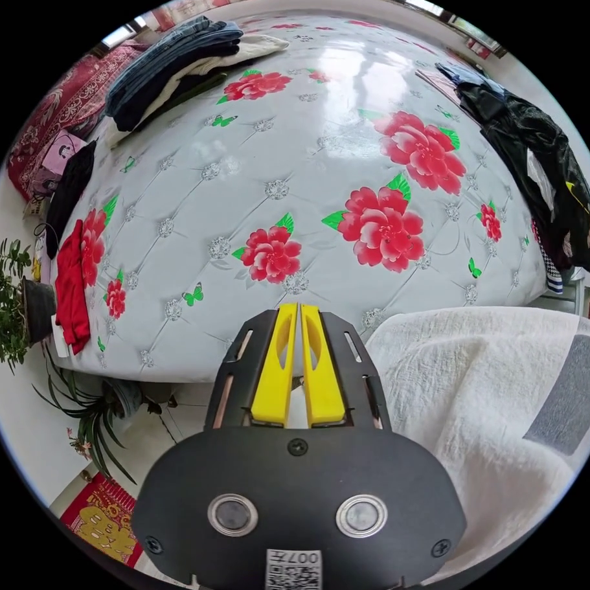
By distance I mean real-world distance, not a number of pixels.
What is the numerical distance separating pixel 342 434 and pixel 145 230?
0.396 meters

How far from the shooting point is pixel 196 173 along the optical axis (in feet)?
0.821

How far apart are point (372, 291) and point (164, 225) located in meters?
0.351

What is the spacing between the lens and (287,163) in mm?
242

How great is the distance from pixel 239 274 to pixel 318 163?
8.21 inches

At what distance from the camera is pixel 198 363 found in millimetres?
256

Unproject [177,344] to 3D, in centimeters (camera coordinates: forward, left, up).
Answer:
(25.7, 19.4, -7.8)

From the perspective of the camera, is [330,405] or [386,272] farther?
[386,272]

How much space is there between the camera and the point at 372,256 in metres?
0.239

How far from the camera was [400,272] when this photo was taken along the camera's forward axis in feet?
0.771

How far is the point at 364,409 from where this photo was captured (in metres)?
0.058

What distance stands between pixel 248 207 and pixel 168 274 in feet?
0.552

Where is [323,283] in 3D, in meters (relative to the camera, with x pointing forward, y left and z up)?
(0.242, -0.038, 0.015)

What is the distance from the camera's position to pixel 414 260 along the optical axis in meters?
0.234

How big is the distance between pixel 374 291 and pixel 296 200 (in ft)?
0.557

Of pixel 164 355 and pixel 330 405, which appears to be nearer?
pixel 330 405

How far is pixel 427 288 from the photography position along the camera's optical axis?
9.13 inches

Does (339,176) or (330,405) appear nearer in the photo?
(330,405)

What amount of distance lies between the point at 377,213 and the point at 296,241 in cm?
12.7

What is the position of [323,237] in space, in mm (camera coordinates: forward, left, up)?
(243, -39, 80)

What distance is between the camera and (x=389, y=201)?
0.770 ft
